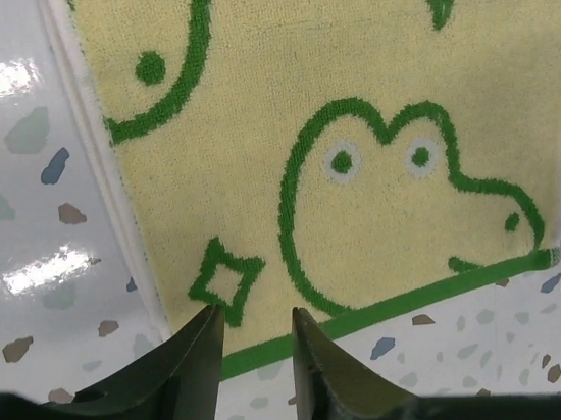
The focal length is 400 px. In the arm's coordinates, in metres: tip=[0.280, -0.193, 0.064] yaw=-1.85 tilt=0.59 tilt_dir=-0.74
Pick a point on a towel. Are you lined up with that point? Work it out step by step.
Towel: at (349, 160)
Where the gripper would land: (232, 271)
Offset right in the image ≈ 0.057 m
Offset up in the image ≈ 0.051 m
Image right, in the arm's axes = (cos(yaw), sin(yaw)) = (cos(-1.85), sin(-1.85)) = (-0.276, -0.961)
Image up, in the arm's axes = (-sin(yaw), cos(yaw)) = (0.961, -0.276)
Move = offset right × image right + offset up × image up = 0.057 × (-0.276, -0.961) + 0.051 × (0.961, -0.276) = (0.033, -0.069) m
Target = tip + move = (0.280, -0.193) + (0.033, -0.069) = (0.313, -0.262) m
Distance to move = √(0.033² + (-0.069)²) = 0.076 m
Lined up (within 0.02 m)? 0.076 ≥ 0.02, so no
